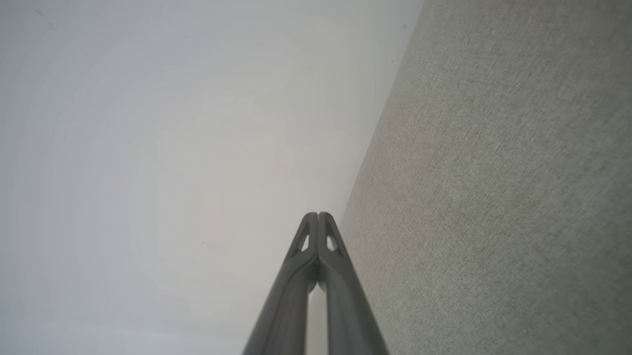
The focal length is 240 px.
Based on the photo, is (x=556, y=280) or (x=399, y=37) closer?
(x=556, y=280)

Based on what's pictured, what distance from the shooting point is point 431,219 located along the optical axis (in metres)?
0.194

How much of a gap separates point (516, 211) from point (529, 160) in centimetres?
2.9

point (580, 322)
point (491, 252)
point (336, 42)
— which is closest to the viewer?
point (580, 322)

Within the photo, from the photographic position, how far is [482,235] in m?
0.150

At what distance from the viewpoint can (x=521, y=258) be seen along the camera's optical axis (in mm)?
127

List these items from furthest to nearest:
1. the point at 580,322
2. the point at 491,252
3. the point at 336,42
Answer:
1. the point at 336,42
2. the point at 491,252
3. the point at 580,322

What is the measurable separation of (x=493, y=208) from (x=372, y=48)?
47.5cm

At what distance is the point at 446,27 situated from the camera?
8.61 inches

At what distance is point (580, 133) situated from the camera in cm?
11.0

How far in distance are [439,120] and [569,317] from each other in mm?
159

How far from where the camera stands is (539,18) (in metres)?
0.136

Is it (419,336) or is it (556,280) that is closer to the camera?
(556,280)

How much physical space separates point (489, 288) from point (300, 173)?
1.657 ft

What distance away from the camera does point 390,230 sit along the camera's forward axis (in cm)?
25.2

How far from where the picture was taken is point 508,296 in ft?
0.427

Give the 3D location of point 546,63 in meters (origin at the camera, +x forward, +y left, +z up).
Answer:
(0.128, -0.126, 0.072)

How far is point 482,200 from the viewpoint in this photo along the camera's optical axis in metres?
0.153

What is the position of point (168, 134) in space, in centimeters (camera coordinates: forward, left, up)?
(52.5, 31.9, 13.2)

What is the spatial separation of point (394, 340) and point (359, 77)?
0.495 metres

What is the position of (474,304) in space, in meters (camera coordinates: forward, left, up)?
(0.147, -0.097, -0.067)

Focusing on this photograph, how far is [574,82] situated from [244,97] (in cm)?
52.1
